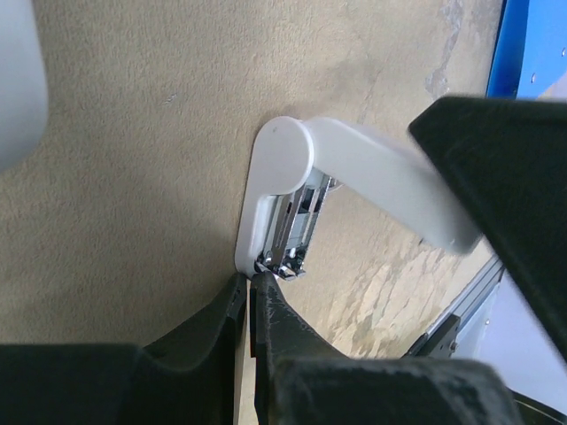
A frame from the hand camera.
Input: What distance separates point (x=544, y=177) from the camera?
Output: 3.1 inches
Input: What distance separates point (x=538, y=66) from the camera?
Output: 12.2 inches
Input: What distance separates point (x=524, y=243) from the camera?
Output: 3.2 inches
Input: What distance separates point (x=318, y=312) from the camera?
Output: 8.3 inches
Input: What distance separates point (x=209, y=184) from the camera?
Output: 5.0 inches
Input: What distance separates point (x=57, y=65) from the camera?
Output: 3.3 inches
